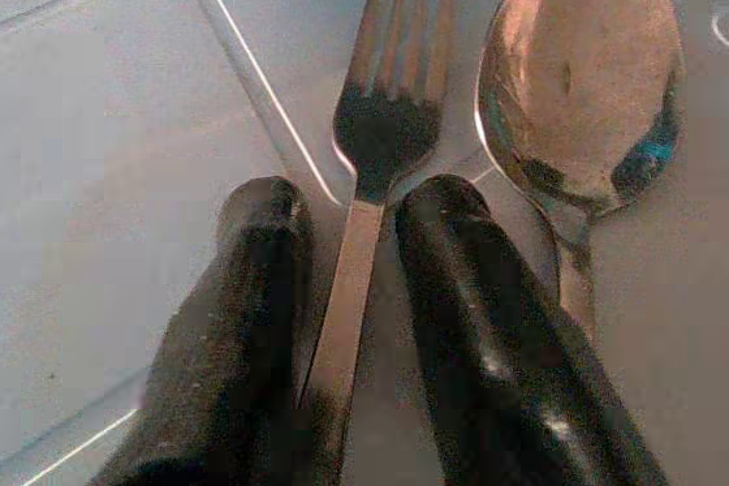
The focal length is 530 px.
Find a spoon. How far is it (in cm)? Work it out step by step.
Position in the image: (579, 63)
Opposite edges: (484, 46), (670, 155)
Size in the image = sqrt((670 - 484)^2 + (155 - 46)^2) = 216 px
Real size ≈ 4.2 cm
Distance = focal length * real size / size in the image = 530 * 4.2 / 216 = 10.3 cm
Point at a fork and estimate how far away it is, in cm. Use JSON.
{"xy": [384, 116], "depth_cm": 11.6}
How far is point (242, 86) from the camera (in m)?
0.121
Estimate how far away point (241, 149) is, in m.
0.112
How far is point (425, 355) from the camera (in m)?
0.081
